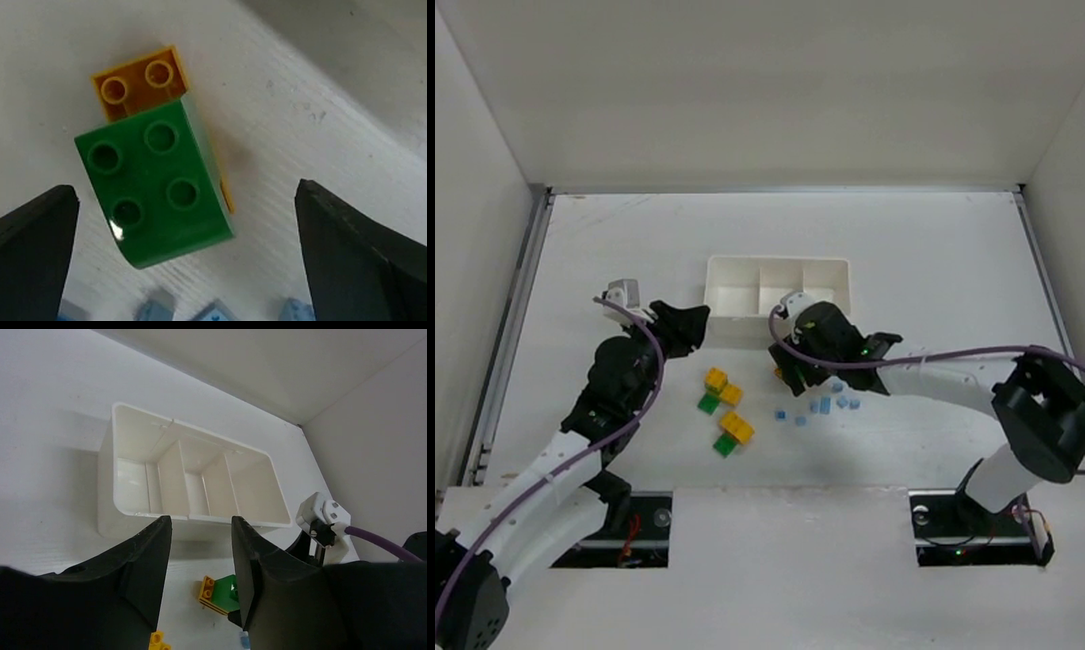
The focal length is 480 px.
**So how far is the green brick at (157, 185) from the point at (192, 0)? Roughly is fine.**
80 mm

**So how far is the yellow brick at (138, 81) from the point at (397, 286)? Roughly is fine.**
114 mm

**So how far is the point at (325, 129) from the point at (425, 139)? Roughly is fine.**
39 mm

**So how far is the point at (91, 147) from the point at (319, 253)? Roughly is fine.**
65 mm

**How far away does the green brick at (157, 185) sit from the point where this was shot? Roughly is fine.**
129 mm

**hey which is further back, the point at (319, 253) or the point at (325, 129)**
the point at (325, 129)

**Where along the depth axis is the yellow brick at (138, 81), counting from the camera? Roughly is fine.**
164 mm

**Check the photo: how much farther is the point at (425, 139) than the point at (397, 286)? Roughly is fine.**
109 mm

